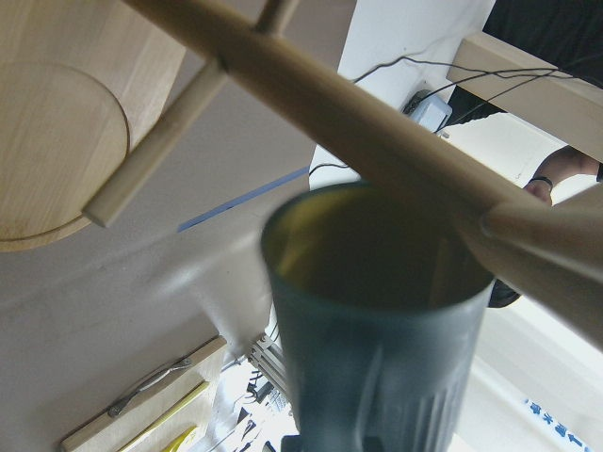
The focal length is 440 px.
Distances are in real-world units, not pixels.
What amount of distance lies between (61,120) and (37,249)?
107 mm

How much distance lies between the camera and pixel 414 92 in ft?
2.943

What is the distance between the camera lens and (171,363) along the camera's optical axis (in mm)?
584

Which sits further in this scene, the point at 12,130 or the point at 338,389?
the point at 12,130

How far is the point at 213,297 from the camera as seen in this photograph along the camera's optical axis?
559mm

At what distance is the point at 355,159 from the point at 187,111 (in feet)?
0.220

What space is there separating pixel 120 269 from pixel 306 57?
0.974 feet

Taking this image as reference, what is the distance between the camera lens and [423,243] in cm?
16.9

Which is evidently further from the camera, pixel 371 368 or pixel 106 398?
pixel 106 398

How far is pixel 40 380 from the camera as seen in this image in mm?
404

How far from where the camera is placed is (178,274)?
0.469 meters

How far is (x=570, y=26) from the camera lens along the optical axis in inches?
40.97

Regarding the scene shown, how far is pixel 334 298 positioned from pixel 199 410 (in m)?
0.654

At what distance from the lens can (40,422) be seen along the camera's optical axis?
0.443 m

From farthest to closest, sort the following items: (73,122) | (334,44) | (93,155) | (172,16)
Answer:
(334,44) > (93,155) > (73,122) > (172,16)

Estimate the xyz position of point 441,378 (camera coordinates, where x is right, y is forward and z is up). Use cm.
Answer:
(4.7, 14.7, -5.1)

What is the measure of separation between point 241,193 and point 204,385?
0.359 metres

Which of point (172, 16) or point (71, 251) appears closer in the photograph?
point (172, 16)

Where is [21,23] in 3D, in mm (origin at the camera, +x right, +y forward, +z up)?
(-138, 214, 101)

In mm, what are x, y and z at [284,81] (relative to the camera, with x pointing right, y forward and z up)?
(-7, 171, 57)

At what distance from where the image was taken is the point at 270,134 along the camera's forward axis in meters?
0.439

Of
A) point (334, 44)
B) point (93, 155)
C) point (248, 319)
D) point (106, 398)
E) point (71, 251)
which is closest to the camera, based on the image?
point (93, 155)

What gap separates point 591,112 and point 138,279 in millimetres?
860
